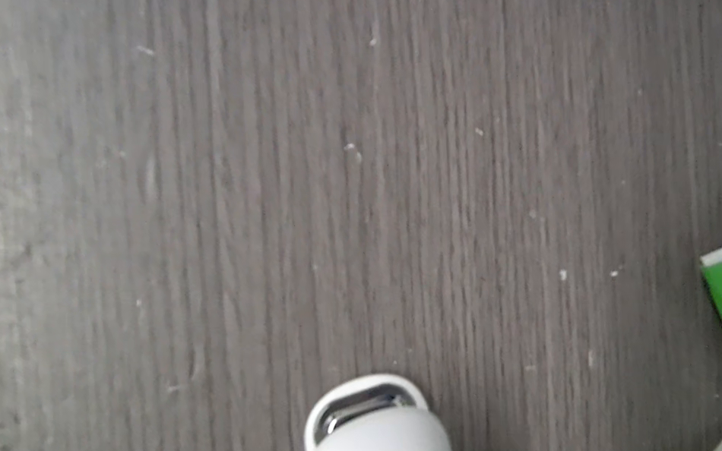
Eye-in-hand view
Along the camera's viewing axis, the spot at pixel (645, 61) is 13 centimetres out.
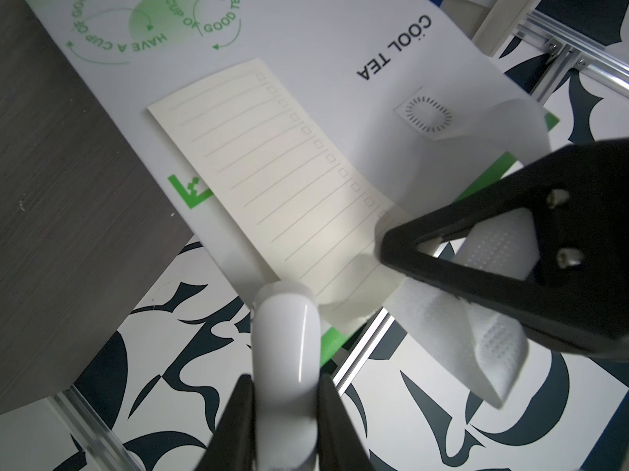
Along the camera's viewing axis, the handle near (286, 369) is 9 centimetres out.
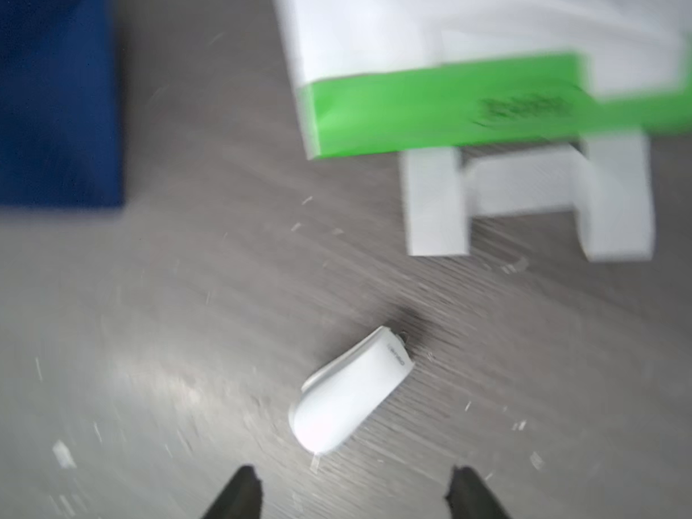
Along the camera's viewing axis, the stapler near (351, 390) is 16 centimetres out.
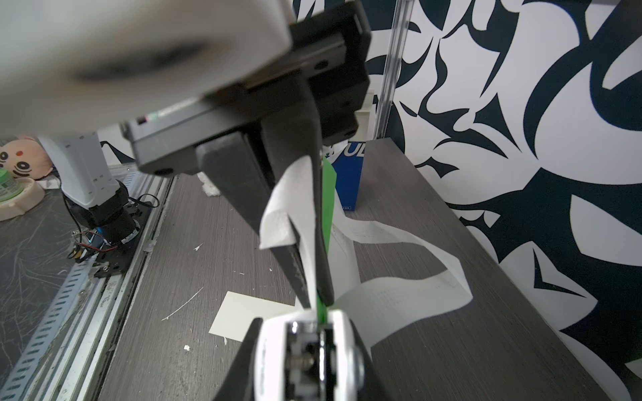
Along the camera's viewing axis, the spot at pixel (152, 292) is 43 centimetres out.
